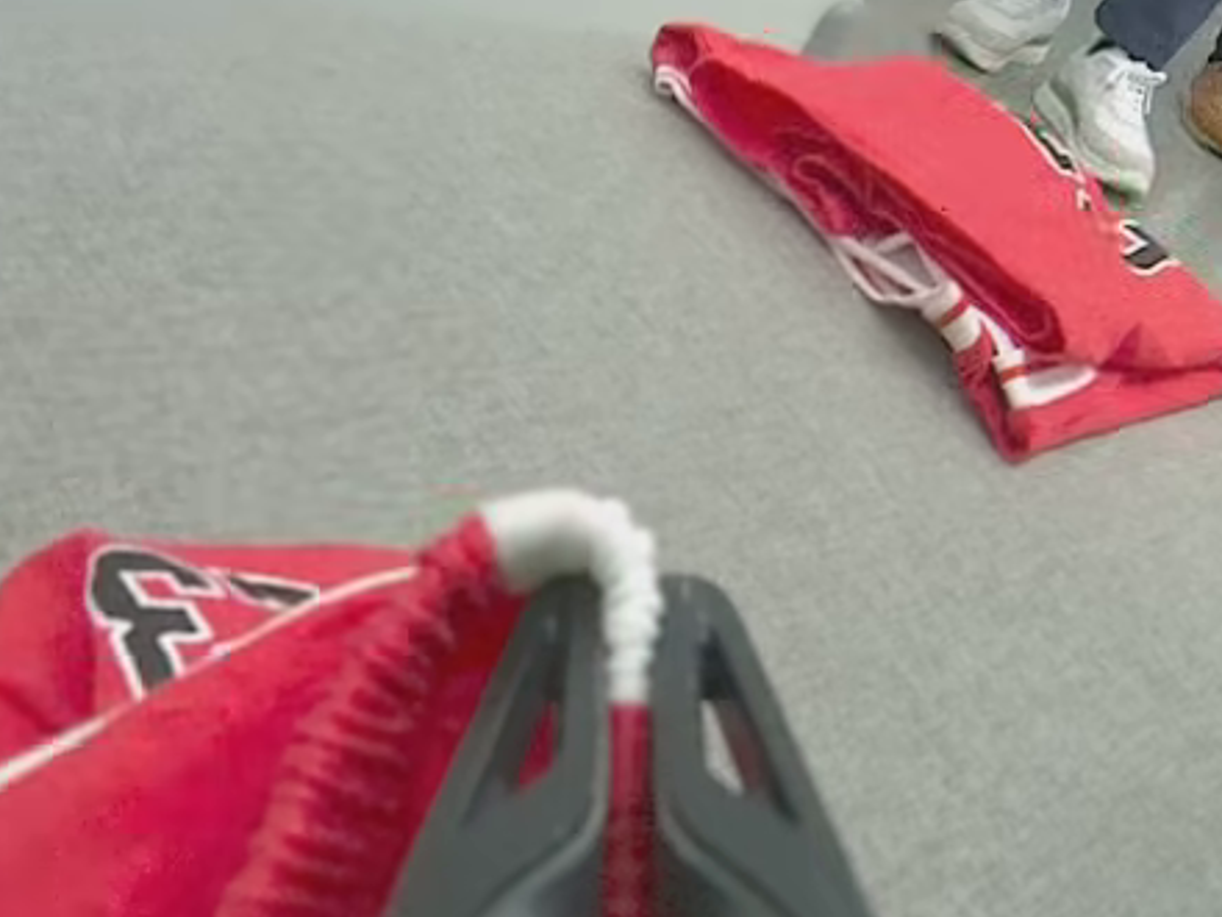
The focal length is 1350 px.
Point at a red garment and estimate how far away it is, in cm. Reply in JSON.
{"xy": [976, 232], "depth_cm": 39.7}
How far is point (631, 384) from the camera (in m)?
0.321
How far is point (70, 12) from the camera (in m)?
0.343
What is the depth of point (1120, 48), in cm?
196.9
